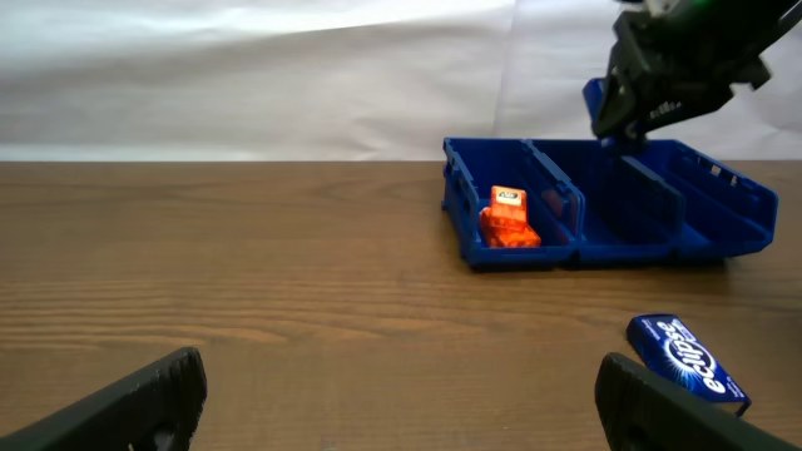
1. So is the blue box at pixel x=678, y=357 left of the fingers, or right of them?
right
2. Project the fingertip-to-blue box at pixel x=678, y=357 vector onto the approach axis: how long is it?
15.4 centimetres
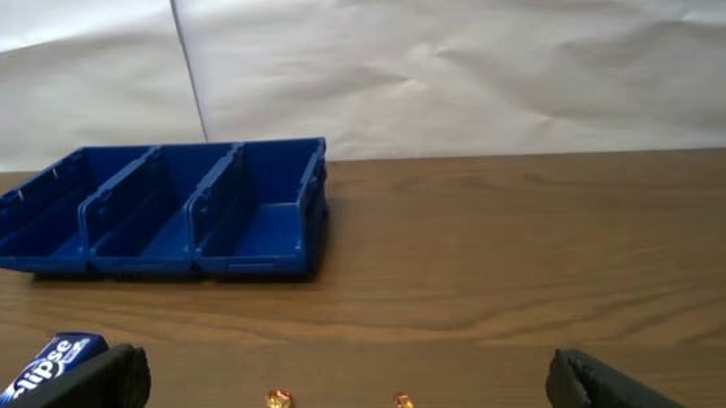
3. So is the blue pack at pixel x=72, y=346 left of the fingers, or right of them?
left
4. Project the fingertip-to-blue box at pixel x=94, y=198 vector onto the approach axis: how long is it?
25.9 centimetres
